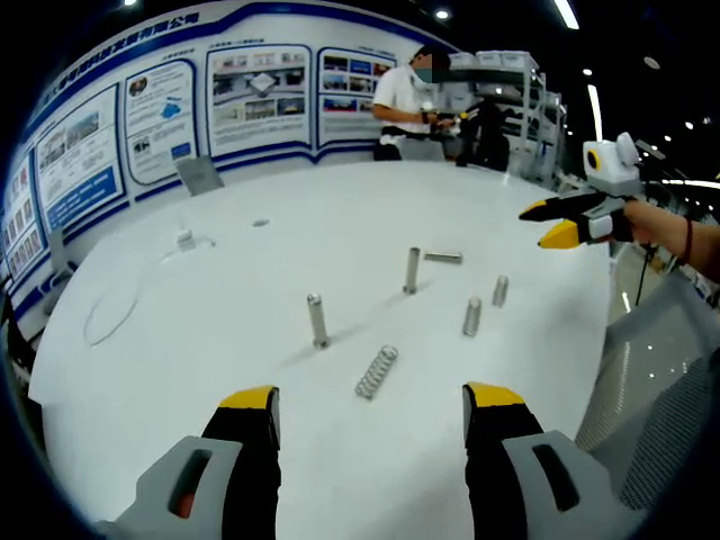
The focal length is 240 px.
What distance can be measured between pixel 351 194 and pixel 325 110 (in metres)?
1.89

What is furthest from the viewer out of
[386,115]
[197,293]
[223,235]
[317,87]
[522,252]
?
[317,87]

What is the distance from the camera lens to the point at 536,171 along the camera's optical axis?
2.23 metres

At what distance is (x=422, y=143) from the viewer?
55.57 inches

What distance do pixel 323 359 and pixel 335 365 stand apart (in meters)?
0.01

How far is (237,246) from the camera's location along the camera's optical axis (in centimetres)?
38.8

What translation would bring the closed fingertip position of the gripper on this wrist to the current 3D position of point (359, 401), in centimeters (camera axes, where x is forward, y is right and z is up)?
(5.8, -0.9, -4.2)

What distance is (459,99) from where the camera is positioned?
1.97 m

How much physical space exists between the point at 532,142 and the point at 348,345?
3424mm

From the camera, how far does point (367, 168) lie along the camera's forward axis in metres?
1.05

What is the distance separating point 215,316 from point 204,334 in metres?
0.03

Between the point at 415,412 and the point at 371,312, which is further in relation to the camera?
the point at 371,312

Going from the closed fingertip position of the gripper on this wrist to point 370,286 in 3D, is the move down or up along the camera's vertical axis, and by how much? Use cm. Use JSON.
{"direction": "up", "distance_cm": 4.6}

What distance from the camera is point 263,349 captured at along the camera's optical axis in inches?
8.38

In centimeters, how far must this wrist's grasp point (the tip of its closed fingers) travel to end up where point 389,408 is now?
7.1

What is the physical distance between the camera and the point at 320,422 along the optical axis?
156 millimetres

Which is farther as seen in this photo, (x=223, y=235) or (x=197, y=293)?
(x=223, y=235)

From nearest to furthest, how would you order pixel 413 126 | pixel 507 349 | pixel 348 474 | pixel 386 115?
pixel 348 474 < pixel 507 349 < pixel 386 115 < pixel 413 126

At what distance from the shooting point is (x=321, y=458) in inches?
5.17

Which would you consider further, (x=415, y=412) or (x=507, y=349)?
(x=507, y=349)

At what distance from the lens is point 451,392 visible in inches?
6.97

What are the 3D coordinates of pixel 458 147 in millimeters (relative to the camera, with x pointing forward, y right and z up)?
(2284, 1045, 1457)

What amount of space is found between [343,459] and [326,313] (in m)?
0.16

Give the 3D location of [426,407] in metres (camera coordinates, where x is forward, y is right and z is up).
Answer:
(0.167, 0.049, -0.106)

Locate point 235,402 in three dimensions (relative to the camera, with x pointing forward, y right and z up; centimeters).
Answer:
(8.2, -5.7, -5.5)

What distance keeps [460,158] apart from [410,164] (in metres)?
0.42

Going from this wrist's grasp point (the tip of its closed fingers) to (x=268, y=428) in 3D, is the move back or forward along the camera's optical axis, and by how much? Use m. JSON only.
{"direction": "back", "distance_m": 0.045}
